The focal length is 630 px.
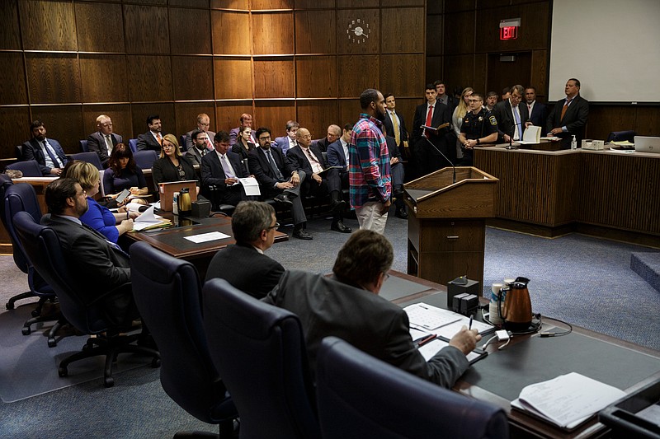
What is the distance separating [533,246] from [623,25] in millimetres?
4419

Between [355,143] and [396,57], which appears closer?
[355,143]

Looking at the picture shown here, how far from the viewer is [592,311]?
15.1ft

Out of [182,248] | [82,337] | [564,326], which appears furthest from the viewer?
[82,337]

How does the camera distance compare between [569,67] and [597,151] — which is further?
[569,67]

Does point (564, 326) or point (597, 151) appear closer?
point (564, 326)

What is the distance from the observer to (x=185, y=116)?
9.32 metres

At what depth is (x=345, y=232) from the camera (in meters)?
7.22

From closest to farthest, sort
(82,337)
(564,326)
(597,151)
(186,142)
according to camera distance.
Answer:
1. (564,326)
2. (82,337)
3. (597,151)
4. (186,142)

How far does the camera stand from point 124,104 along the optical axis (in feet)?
28.9

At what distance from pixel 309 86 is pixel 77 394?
6976 millimetres

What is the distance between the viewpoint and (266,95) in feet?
32.0

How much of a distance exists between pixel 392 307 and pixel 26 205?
3.77 m

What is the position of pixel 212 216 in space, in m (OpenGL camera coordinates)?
(-0.87, 0.02, -4.70)

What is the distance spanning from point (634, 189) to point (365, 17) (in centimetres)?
483

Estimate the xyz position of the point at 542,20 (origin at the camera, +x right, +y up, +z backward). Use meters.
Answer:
(3.32, 3.12, -9.87)

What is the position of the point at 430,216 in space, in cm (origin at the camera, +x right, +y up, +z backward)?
(69, 2, -436)

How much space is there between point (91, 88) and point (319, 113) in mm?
3293

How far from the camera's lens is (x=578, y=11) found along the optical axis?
9.34 m

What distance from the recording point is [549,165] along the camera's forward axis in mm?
6488

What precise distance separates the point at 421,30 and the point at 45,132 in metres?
5.44

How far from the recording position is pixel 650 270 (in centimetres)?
520

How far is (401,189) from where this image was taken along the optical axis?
764cm
